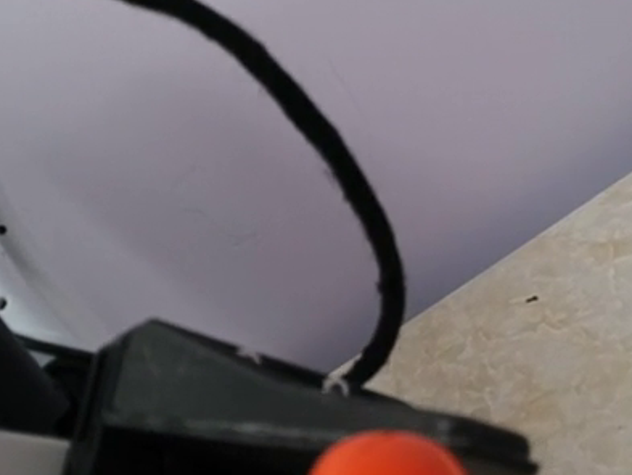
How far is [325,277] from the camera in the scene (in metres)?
0.770

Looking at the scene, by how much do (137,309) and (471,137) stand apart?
34.8 cm

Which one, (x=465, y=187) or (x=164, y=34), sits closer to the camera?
(x=164, y=34)

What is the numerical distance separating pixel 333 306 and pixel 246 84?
22.6 centimetres

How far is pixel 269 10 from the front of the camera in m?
0.685

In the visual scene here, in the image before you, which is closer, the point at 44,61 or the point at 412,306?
the point at 44,61

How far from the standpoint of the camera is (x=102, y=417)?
15.3 cm

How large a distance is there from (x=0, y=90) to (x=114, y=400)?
592 mm

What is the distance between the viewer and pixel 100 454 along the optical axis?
0.490 ft

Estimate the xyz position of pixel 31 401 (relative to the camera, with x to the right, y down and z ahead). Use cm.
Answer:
(-8.1, 4.6, 22.5)

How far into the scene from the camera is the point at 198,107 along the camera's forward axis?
70.3 cm

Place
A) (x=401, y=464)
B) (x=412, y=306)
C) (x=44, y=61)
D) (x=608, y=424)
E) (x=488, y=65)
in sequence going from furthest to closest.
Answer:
1. (x=412, y=306)
2. (x=488, y=65)
3. (x=44, y=61)
4. (x=608, y=424)
5. (x=401, y=464)

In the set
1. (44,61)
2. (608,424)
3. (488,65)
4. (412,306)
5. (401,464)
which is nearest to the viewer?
(401,464)

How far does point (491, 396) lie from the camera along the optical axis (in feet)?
1.892

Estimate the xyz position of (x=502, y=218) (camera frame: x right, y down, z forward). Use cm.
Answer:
(17.9, -1.9, 77.6)

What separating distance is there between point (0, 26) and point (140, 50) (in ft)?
0.394

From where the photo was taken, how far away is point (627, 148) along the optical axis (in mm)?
773

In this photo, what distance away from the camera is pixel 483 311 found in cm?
67.7

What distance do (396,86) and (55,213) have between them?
1.058 feet

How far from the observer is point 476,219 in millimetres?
772

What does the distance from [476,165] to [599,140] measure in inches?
5.03

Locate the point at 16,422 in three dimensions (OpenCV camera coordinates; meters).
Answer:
(-0.083, 0.051, 0.219)
